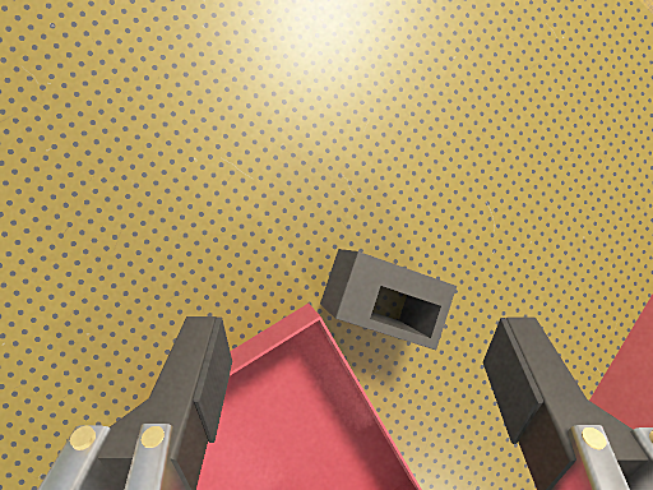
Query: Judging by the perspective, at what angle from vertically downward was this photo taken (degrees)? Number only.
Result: 11
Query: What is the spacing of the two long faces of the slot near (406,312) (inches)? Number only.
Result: 1.1
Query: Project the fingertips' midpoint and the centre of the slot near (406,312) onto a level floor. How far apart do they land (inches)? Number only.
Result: 3.8
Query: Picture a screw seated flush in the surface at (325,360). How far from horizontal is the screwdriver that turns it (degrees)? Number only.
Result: 90
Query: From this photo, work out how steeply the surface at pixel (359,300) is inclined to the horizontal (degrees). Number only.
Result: 0
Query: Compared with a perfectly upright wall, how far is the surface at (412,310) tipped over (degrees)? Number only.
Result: 0
